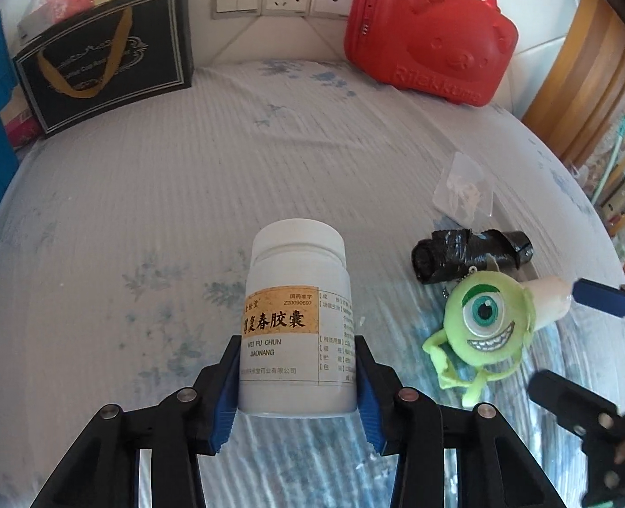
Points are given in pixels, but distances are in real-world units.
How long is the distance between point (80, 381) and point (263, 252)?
173 millimetres

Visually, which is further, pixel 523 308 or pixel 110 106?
pixel 110 106

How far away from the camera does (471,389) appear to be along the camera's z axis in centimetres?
14.4

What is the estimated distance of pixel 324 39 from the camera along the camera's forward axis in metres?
0.400

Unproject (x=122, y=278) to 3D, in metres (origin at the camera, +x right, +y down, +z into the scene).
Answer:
(-0.146, 0.016, 0.172)

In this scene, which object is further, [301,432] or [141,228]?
[141,228]

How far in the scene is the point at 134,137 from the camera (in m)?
0.257

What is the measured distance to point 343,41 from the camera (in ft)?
1.338

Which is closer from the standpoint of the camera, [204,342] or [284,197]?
[204,342]

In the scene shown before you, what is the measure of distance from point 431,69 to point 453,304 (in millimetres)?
393

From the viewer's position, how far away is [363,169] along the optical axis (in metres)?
0.263

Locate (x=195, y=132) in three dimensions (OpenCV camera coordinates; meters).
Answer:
(-0.131, -0.140, 0.267)

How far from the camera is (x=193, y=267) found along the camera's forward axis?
186mm

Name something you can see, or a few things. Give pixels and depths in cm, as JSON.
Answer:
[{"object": "white medicine bottle", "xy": [297, 323], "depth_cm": 8.9}]

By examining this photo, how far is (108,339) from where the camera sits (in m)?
0.146

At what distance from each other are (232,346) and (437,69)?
0.484 m

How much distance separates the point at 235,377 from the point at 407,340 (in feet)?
0.437

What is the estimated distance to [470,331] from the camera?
152 mm
